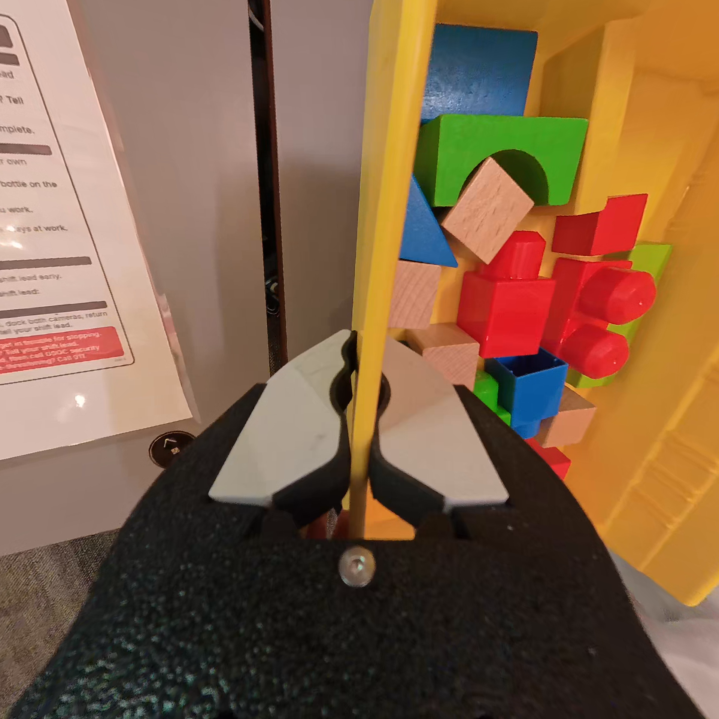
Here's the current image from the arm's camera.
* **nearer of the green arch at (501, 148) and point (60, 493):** The green arch at (501, 148)
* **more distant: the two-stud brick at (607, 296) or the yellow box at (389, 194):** The two-stud brick
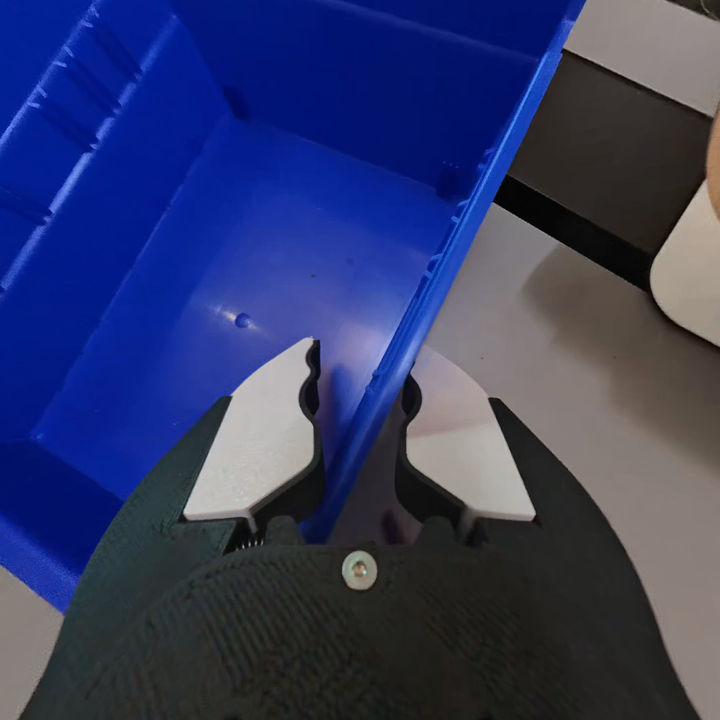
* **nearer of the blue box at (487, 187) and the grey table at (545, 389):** The blue box
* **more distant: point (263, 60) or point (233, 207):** Point (233, 207)
